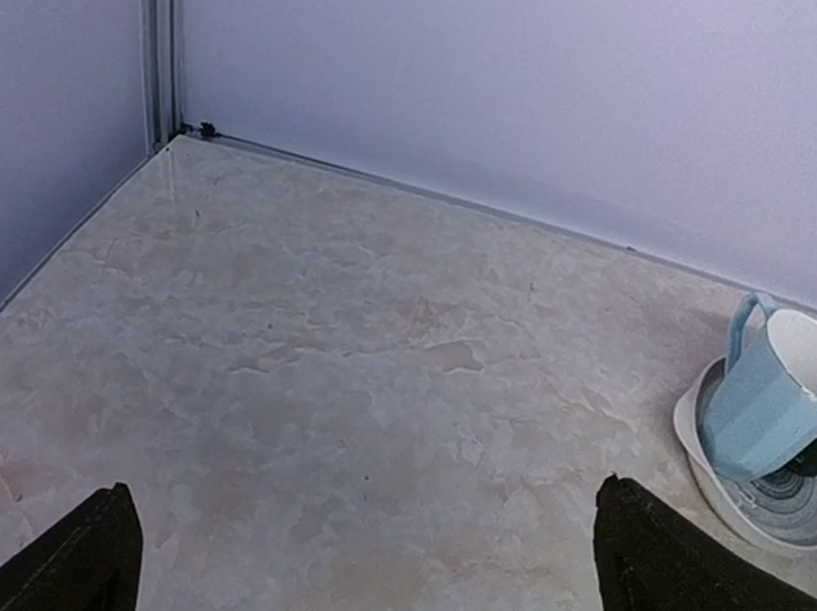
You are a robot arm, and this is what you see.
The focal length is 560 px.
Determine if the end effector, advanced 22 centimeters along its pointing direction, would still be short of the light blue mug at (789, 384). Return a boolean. false
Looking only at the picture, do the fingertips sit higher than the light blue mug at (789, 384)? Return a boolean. False.
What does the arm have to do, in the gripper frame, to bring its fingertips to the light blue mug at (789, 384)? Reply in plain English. The fingertips will meet the light blue mug at (789, 384) after a gripper-frame move of 25.2 centimeters right, 9.4 centimeters down and 12.4 centimeters forward.
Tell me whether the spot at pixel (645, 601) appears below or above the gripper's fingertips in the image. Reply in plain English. In the image, the spot at pixel (645, 601) is below the gripper's fingertips.
